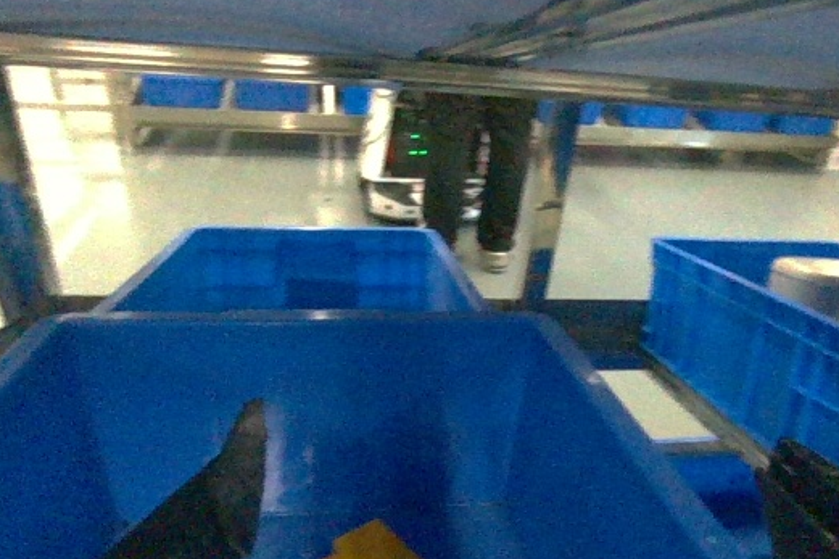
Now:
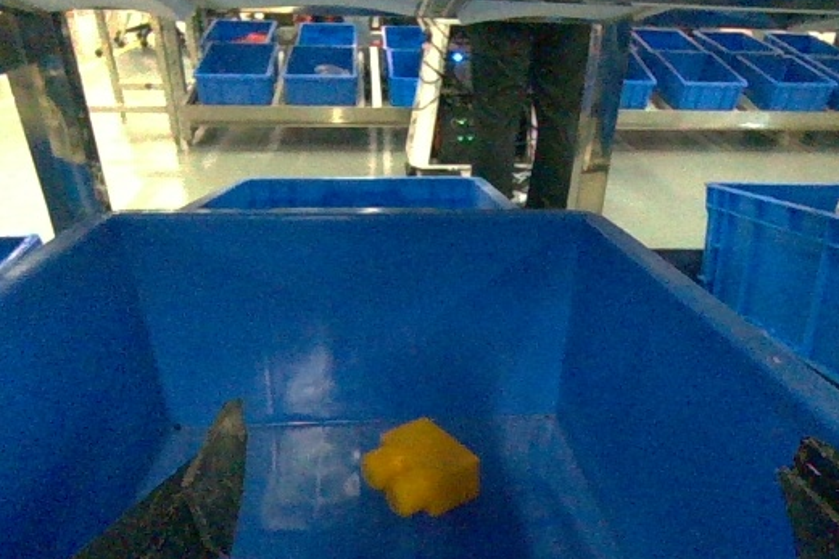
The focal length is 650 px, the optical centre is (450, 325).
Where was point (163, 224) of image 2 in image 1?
[117, 332]
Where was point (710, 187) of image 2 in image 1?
[655, 243]
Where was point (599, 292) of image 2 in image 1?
[547, 404]
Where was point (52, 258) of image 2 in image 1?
out of view
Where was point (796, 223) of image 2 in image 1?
[734, 293]
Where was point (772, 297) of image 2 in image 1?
[710, 360]
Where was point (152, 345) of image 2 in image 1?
[100, 446]
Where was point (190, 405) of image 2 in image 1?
[140, 501]
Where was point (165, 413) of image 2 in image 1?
[113, 511]
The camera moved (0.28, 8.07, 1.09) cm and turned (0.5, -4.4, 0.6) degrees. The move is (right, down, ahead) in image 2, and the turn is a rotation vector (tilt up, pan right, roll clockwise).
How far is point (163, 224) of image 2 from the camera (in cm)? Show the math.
Match in image 1: (117, 332)
Lens distortion: small
Corrected for the turn = (117, 332) rotated by (-0.5, 4.4, -0.6) degrees = (178, 340)
Disparity in y = 340 - 224 = 116 px
Pixels from centre = 340 - 325 = 15 px
Depth = (focal length * move down - pixels from centre * move ahead) / disparity = (650 * 8.07 - 15 * 1.09) / 116 = (5245.5 - 16.35) / 116 = 5229.15 / 116 = 45.1 cm
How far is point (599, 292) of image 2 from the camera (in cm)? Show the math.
Match in image 1: (547, 404)
Lens distortion: small
Corrected for the turn = (547, 404) rotated by (-0.5, 4.4, -0.6) degrees = (600, 410)
Disparity in y = 410 - 292 = 118 px
Pixels from centre = 410 - 325 = 85 px
Depth = (focal length * move down - pixels from centre * move ahead) / disparity = (650 * 8.07 - 85 * 1.09) / 118 = (5245.5 - 92.65) / 118 = 5152.85 / 118 = 43.7 cm
